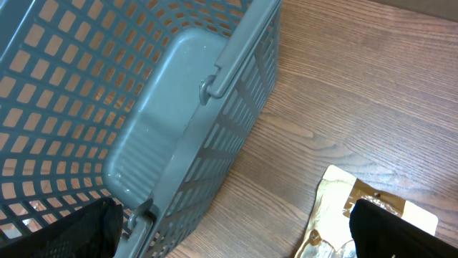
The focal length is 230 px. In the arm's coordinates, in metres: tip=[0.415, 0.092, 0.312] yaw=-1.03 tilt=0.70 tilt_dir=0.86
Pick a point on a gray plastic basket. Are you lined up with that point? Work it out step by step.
Gray plastic basket: pixel (137, 78)
Where the gripper would land, going straight down: (277, 185)
Gap right in the image ≈ -0.248 m
Gap up in the image ≈ 0.195 m
Image right, in the arm's axes = (cos(yaw), sin(yaw)) = (cos(-1.03), sin(-1.03)) = (0.515, -0.857)
Image up, in the arm's axes = (-sin(yaw), cos(yaw)) = (0.857, 0.515)
Move = gap right · image right + gap up · image up = -0.248 · (0.515, -0.857) + 0.195 · (0.857, 0.515) = (0.039, 0.313) m
New position = tip + move = (0.415, 0.092) + (0.039, 0.313) = (0.454, 0.405) m
Length of the move = √(0.039² + 0.313²) = 0.315 m
Lined up (within 0.02 m)? 0.315 ≥ 0.02, so no
